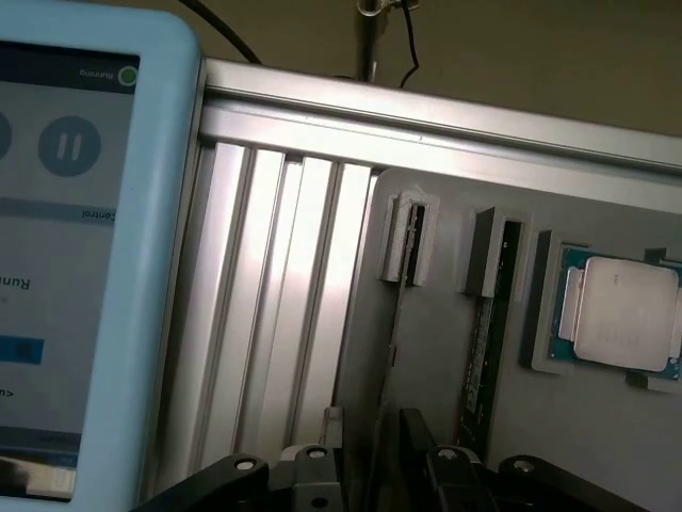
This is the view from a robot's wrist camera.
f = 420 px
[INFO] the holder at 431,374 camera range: 7.0 inches
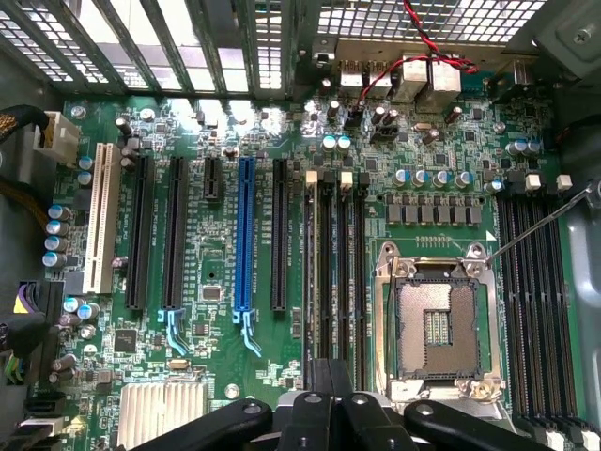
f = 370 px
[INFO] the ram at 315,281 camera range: 7.9 inches
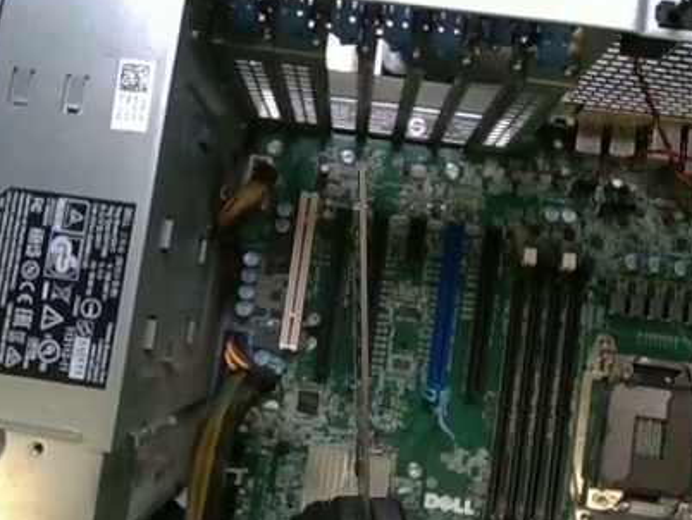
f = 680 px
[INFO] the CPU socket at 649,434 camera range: 14.5 inches
